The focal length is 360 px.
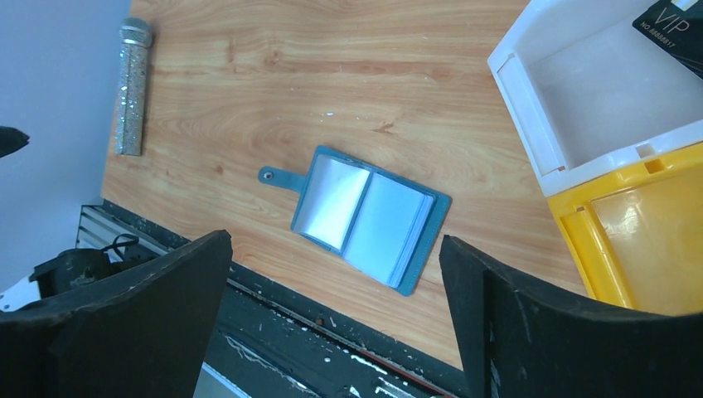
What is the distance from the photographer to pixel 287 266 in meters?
0.43

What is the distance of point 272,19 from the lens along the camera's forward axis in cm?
46.4

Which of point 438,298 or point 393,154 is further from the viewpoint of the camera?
point 393,154

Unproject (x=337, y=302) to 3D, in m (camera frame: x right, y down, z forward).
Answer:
(-0.011, 0.115, 0.389)

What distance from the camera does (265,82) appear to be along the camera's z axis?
464 mm

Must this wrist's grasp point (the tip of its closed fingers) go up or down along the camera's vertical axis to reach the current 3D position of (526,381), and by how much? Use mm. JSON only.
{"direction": "down", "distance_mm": 22}

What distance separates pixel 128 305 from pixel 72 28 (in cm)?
80.4

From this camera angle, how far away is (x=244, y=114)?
484mm

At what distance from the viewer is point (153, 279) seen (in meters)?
0.09

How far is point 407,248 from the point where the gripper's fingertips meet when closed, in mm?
198

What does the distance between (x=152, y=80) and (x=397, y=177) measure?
50.1cm

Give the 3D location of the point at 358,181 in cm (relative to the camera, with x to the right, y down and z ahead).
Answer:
(1.1, -1.6, 36.6)

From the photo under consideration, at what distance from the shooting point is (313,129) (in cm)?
41.7

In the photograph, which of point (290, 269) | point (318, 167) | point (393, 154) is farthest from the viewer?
point (290, 269)

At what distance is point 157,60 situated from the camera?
60.9 centimetres

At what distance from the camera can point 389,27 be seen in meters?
0.37

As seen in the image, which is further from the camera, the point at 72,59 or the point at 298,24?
the point at 72,59

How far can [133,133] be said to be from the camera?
604 millimetres

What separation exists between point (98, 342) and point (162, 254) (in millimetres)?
558

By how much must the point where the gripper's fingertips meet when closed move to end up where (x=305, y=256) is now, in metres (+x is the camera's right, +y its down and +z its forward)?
(-0.044, 0.051, 0.266)

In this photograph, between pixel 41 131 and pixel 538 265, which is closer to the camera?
pixel 538 265

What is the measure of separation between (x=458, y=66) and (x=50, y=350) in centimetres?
34.3

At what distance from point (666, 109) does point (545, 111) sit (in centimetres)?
8.2

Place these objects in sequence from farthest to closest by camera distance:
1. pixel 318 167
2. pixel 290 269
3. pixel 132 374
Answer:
1. pixel 290 269
2. pixel 318 167
3. pixel 132 374

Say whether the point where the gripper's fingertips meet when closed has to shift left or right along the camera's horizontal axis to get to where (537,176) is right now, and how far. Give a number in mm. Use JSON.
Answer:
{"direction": "right", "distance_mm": 146}

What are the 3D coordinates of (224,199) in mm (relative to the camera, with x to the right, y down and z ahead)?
(-173, 3, 496)

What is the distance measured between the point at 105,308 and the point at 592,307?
0.10m
